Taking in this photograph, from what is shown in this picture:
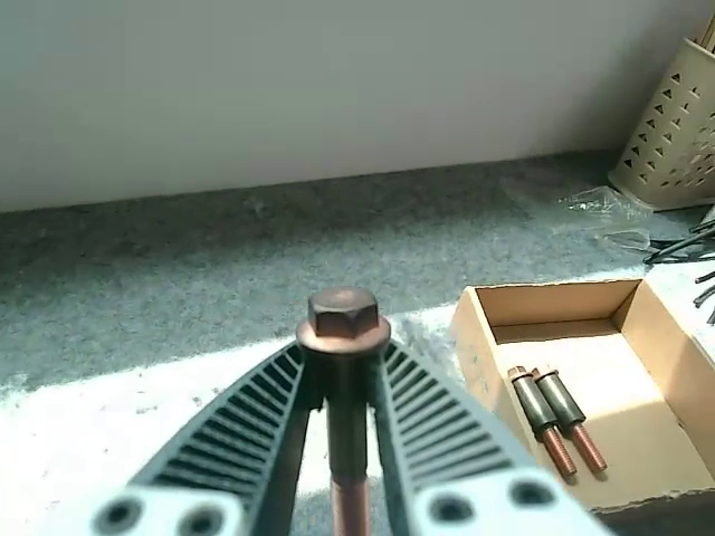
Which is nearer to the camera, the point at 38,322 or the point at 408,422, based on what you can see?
the point at 408,422

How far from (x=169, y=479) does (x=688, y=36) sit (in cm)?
65.6

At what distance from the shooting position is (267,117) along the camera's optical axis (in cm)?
44.5

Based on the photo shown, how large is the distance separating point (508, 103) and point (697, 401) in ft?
1.068

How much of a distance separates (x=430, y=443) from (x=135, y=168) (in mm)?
422

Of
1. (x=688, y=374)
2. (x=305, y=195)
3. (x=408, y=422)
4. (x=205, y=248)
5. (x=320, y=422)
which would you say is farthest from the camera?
(x=305, y=195)

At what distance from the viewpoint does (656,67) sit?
554 mm

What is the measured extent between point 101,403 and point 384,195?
310 mm

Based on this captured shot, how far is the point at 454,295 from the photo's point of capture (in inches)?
16.53

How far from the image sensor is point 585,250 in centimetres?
48.4

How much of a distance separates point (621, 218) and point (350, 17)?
12.70 inches

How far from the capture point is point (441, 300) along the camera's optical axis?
414 mm

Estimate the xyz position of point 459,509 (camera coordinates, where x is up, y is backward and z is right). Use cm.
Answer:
(-3.5, -7.3, 1.5)

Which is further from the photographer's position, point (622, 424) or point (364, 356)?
point (622, 424)

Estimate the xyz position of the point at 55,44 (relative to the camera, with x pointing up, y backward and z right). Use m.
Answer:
(0.156, -0.352, -0.211)

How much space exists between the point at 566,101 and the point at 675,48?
13.0 centimetres

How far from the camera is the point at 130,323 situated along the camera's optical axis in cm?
36.1

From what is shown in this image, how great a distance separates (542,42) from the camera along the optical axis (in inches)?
18.99

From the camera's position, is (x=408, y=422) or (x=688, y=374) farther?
(x=688, y=374)

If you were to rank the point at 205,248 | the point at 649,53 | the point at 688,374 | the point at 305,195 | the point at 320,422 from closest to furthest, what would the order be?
1. the point at 320,422
2. the point at 688,374
3. the point at 205,248
4. the point at 305,195
5. the point at 649,53

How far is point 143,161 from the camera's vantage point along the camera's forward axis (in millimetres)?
435

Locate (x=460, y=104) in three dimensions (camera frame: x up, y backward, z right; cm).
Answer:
(16.2, -50.3, 10.3)

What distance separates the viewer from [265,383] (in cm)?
10.7
